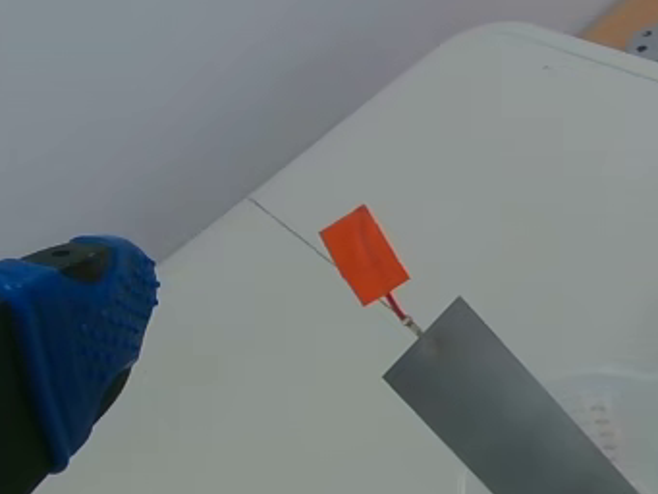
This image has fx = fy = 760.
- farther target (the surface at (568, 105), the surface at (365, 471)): The surface at (568, 105)
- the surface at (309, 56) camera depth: 76 cm
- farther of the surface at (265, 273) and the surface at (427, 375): The surface at (265, 273)
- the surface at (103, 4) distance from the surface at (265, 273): 27 cm
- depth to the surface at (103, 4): 63 cm
